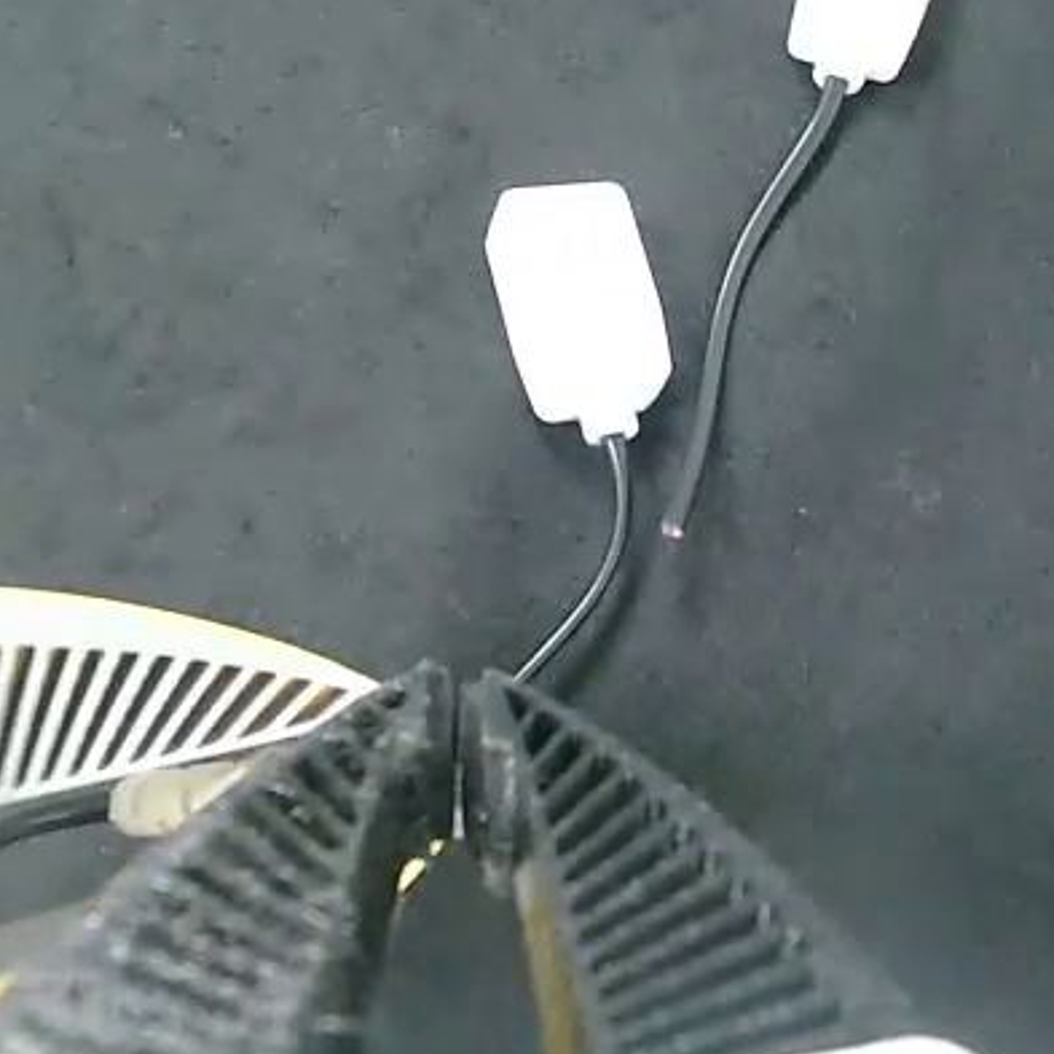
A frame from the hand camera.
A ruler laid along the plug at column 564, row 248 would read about 5.4 cm.
